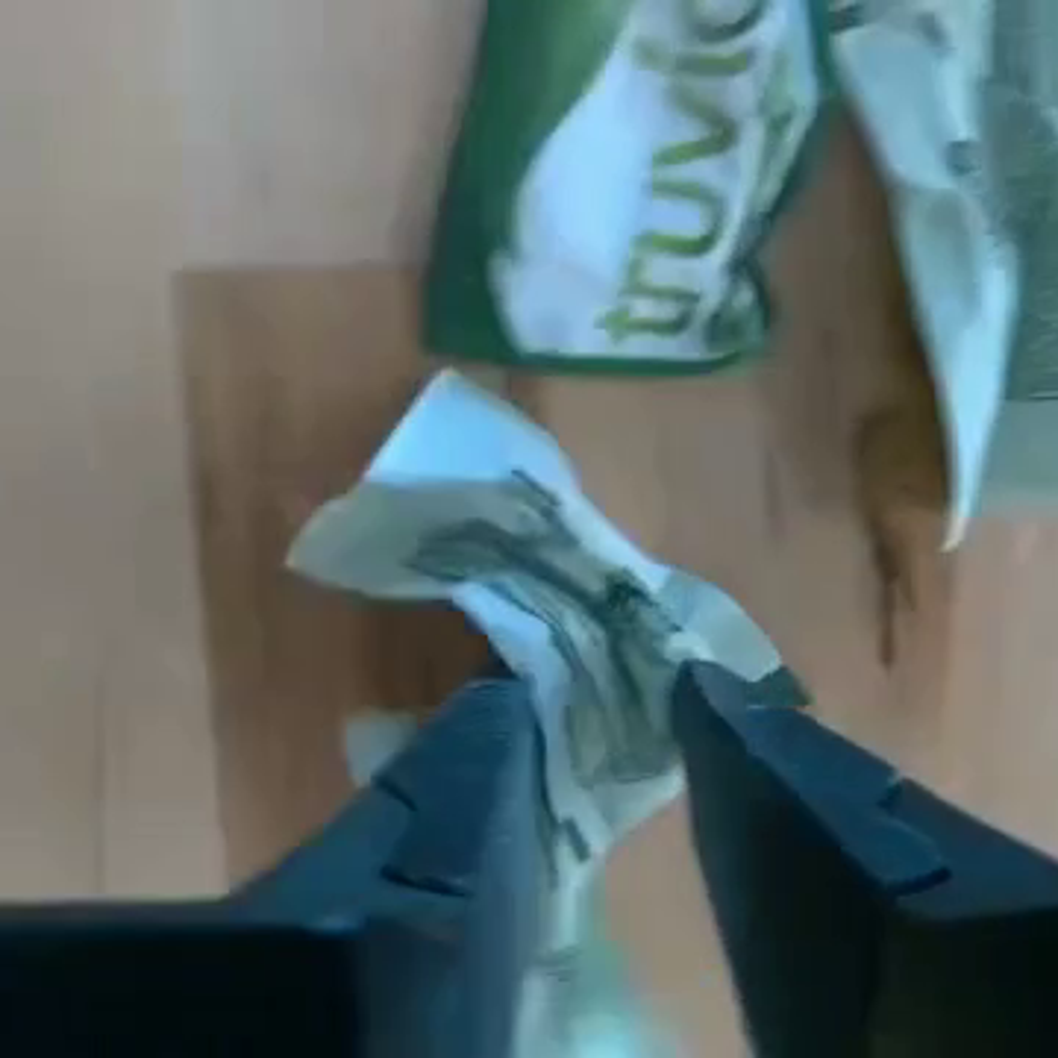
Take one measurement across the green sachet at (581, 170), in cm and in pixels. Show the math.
True size: about 3.4 cm
Edges: (455, 155), (784, 196)
Size in the image = sqrt((784 - 455)^2 + (196 - 155)^2) = 332 px
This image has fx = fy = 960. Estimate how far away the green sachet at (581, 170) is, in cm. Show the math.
Distance = focal length * true size / size in the image = 960 * 3.4 / 332 = 9.8 cm
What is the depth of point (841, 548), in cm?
11.0
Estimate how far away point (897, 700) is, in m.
0.114
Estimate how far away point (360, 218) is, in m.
0.102
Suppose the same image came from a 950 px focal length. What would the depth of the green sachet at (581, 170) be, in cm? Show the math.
Distance = focal length * true size / size in the image = 950 * 3.4 / 332 = 9.7 cm
